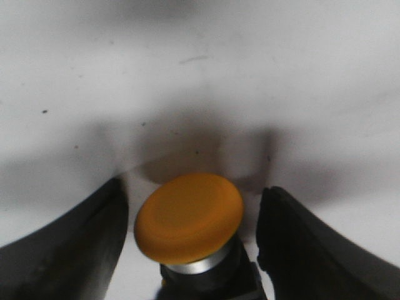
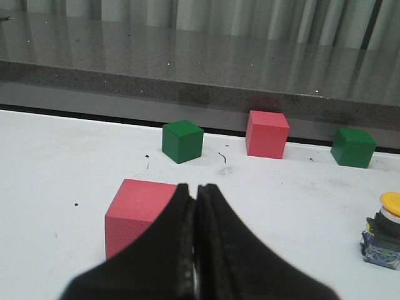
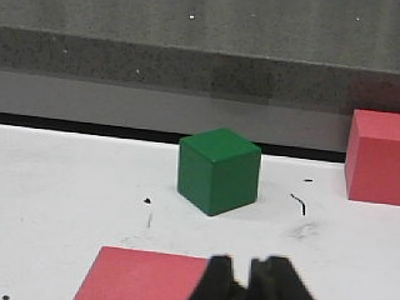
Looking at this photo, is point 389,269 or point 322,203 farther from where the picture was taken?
point 322,203
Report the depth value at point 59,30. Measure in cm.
57.0 centimeters
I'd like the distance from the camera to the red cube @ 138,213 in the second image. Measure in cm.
28.4 centimeters
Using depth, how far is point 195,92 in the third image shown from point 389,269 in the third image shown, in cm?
24.4 centimeters
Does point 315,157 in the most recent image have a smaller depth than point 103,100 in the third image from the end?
nope
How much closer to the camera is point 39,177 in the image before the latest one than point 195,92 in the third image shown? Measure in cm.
15.9 centimeters
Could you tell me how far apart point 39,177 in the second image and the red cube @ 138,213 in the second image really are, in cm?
20.5 centimeters
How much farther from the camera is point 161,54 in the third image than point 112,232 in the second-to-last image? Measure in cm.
27.4 centimeters
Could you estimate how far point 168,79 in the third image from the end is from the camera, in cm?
10.0 centimeters
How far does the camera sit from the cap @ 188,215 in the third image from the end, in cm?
9.8 centimeters
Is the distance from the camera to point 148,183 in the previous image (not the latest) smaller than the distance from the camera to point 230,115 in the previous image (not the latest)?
yep
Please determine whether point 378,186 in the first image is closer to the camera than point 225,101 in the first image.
nope
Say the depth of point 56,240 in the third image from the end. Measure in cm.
7.5 centimeters
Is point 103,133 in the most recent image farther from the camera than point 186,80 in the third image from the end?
yep
